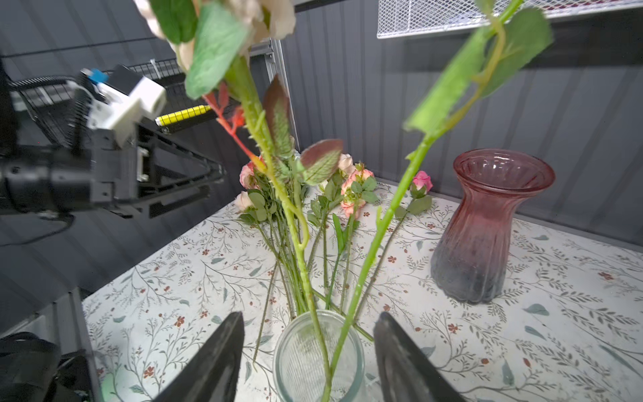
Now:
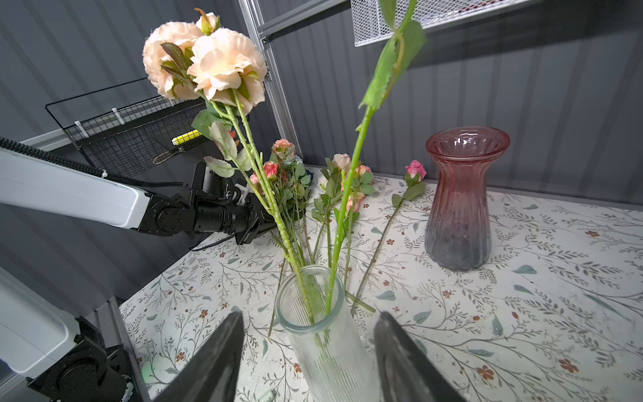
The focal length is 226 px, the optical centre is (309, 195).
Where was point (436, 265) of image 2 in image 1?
[441, 293]
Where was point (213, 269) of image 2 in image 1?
[194, 268]
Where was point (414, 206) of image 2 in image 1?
[418, 221]
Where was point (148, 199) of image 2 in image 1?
moved
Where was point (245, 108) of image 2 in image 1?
moved
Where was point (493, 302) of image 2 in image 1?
[502, 344]
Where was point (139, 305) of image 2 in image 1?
[105, 302]
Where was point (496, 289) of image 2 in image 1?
[506, 328]
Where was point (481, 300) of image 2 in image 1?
[490, 340]
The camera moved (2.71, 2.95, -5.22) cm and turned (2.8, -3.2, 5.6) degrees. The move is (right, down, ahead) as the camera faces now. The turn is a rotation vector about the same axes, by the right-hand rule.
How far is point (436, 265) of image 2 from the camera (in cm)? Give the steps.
Same point in image 1: (441, 293)
Lens distortion: small, but non-square pixels can throw off triangulation
Estimated depth ≈ 41.9 cm
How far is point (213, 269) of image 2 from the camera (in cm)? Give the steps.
Same point in image 1: (194, 268)
Lens distortion: small
Corrected for the turn = (194, 268) rotated by (-2.8, 3.2, -5.6) degrees = (216, 289)
Shift in y = 289 - 269 = 20 px
Pixels from centre = 289 - 195 = 94 px
Depth = (focal length * move down - pixels from centre * move ahead) / shift = (226 * 2.95 - 94 * (-5.22)) / 20 = (666.7 - (-490.68)) / 20 = 1157.38 / 20 = 57.9 cm
